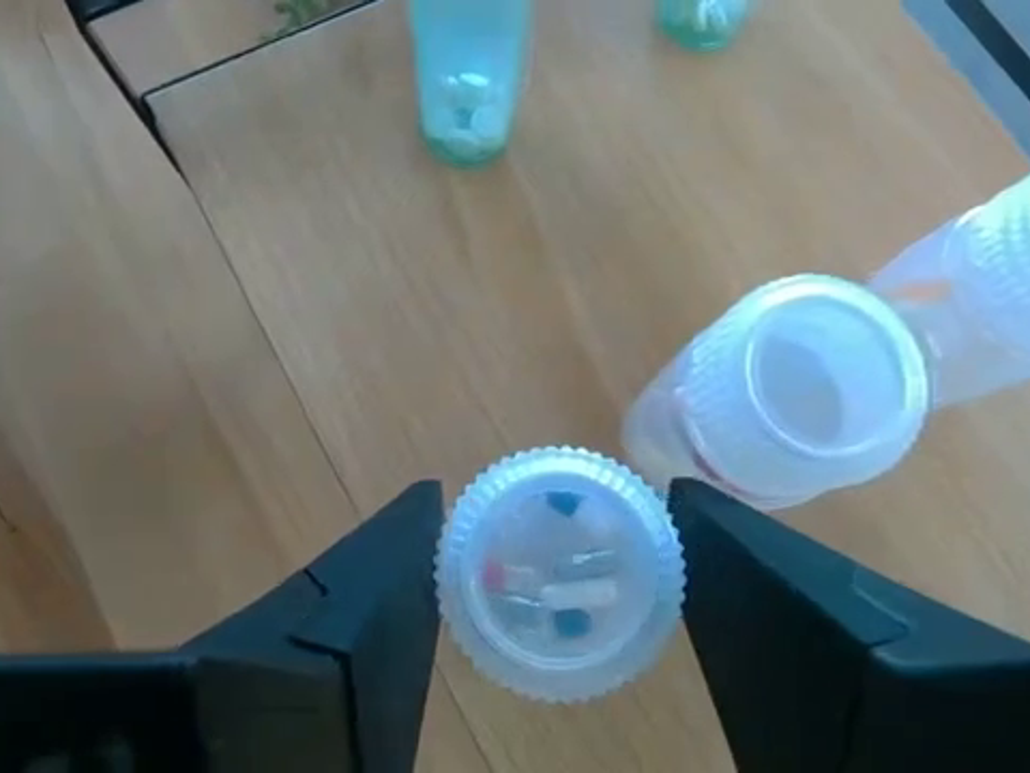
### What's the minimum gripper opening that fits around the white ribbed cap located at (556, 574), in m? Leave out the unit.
0.032

